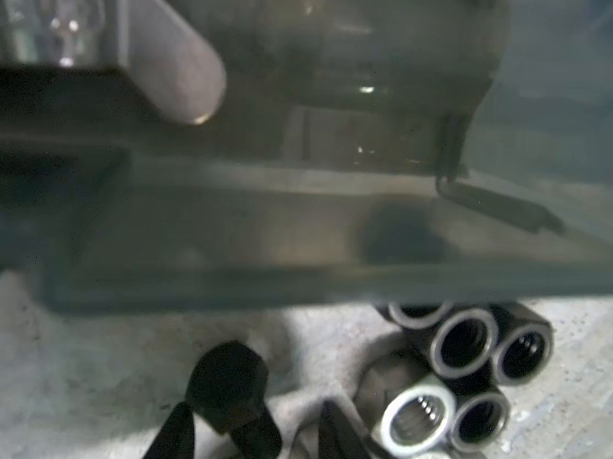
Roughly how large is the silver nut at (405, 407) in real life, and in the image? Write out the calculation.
Real size ≈ 2.8 cm
Opposite edges: (368, 368), (438, 442)
Size in pixels = sqrt((438 - 368)^2 + (442 - 368)^2) = 102 px
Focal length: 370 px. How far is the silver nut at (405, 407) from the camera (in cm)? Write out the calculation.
Depth = focal length * real size / size in pixels = 370 * 2.8 / 102 = 10.2 cm
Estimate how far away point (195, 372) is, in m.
0.10
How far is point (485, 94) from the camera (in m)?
0.09
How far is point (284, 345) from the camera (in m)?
0.10
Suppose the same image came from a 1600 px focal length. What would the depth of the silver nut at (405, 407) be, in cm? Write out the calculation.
Depth = focal length * real size / size in pixels = 1600 * 2.8 / 102 = 43.9 cm
